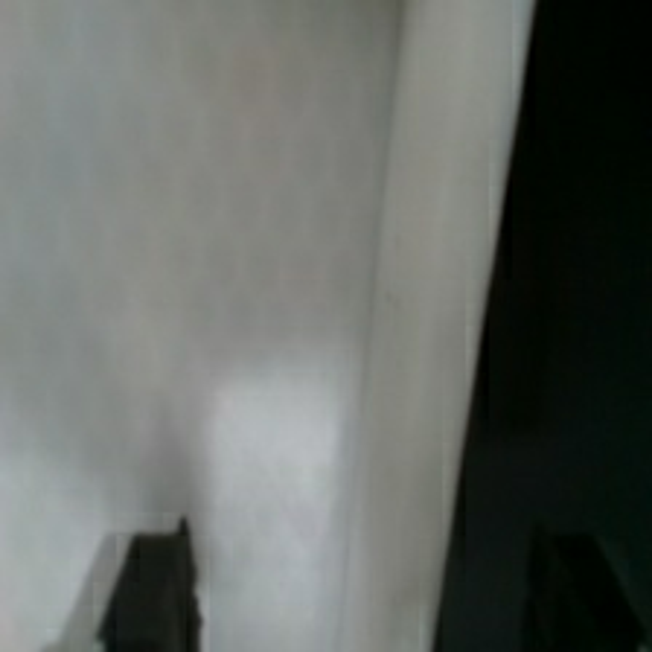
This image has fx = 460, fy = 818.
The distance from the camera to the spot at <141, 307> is 3 inches.
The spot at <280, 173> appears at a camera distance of 3 inches.
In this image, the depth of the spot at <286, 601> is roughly 4 inches.
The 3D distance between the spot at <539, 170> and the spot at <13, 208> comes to 4 inches.
